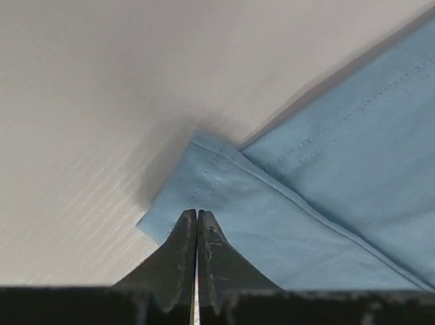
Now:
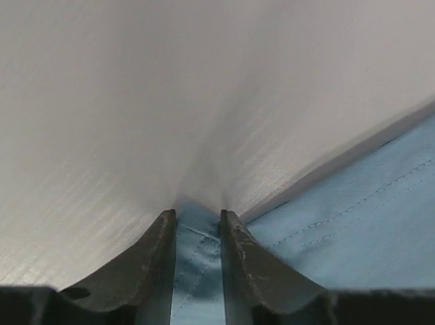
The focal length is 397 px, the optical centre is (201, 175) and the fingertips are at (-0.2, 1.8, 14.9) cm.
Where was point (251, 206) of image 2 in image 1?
[254, 128]
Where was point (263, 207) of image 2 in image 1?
[264, 128]
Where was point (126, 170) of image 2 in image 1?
[148, 98]
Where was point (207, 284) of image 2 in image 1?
[219, 198]
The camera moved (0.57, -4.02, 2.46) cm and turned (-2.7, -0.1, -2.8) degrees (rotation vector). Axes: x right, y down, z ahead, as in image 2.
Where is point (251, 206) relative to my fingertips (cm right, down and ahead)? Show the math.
Same point in image 1: (254, 128)
Lens distortion: small
Corrected for the turn = (254, 128) rotated by (2.7, 0.1, 2.8) degrees = (258, 112)
Disparity in y = 112 − 206 = -94 px
Pixels from centre = 112 − 175 = -63 px
Depth = (focal length × move down − pixels from centre × move ahead) / disparity = (397 × (-4.02) − (-63) × 2.46) / (-94) = (-1595.94 − (-154.98)) / (-94) = -1440.96 / (-94) = 15.3 cm
Right of the camera = (x − centre x) × depth / focal length = (251 − 201) × 15.3 / 397 = 1.9 cm
Down from the camera = (y − centre y) × depth / focal length = (206 − 175) × 15.3 / 397 = 1.2 cm
From the fingertips = (right, down, depth) − fingertips = (1.9, 1.2, 15.3) − (-0.2, 1.8, 14.9) = (2.1, -0.6, 0.4) cm
Is that point where the fingertips would close? maybe
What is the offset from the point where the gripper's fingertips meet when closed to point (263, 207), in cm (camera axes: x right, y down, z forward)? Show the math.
Same point in image 1: (264, 128)
Lens distortion: small
Corrected for the turn = (264, 128) rotated by (2.7, 0.1, 2.8) degrees = (268, 112)
Disparity in y = 112 − 207 = -95 px
Pixels from centre = 112 − 175 = -63 px
Depth = (focal length × move down − pixels from centre × move ahead) / disparity = (397 × (-4.02) − (-63) × 2.46) / (-95) = (-1595.94 − (-154.98)) / (-95) = -1440.96 / (-95) = 15.2 cm
Right of the camera = (x − centre x) × depth / focal length = (263 − 201) × 15.2 / 397 = 2.4 cm
Down from the camera = (y − centre y) × depth / focal length = (207 − 175) × 15.2 / 397 = 1.2 cm
From the fingertips = (right, down, depth) − fingertips = (2.4, 1.2, 15.2) − (-0.2, 1.8, 14.9) = (2.6, -0.6, 0.3) cm
Is that point where the fingertips would close? maybe
